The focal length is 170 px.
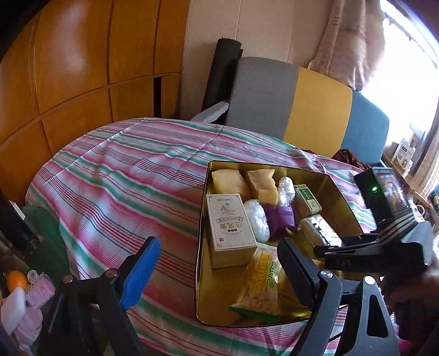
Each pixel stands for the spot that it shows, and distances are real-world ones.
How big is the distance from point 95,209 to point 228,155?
0.34 m

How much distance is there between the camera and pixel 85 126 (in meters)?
0.55

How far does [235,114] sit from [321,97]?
561 mm

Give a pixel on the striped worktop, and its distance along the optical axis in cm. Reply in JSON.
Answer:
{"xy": [115, 175], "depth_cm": 33.1}

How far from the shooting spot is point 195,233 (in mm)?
258

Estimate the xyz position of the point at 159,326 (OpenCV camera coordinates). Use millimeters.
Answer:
(-71, 163, 145)

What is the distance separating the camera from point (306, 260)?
83mm

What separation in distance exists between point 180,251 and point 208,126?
1.436 ft

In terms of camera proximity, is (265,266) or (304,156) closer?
(265,266)

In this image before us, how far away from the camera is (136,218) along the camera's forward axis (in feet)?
0.87

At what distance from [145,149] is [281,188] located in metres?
0.36

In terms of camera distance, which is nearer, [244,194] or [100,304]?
[100,304]

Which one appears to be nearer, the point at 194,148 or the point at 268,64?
the point at 194,148

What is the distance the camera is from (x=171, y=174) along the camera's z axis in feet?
1.18

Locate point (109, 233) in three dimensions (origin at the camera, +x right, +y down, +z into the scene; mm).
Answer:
(-178, 69, 230)

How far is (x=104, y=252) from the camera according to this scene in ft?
0.67

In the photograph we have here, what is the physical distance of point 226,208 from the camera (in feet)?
0.75

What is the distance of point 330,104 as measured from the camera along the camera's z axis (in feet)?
2.46
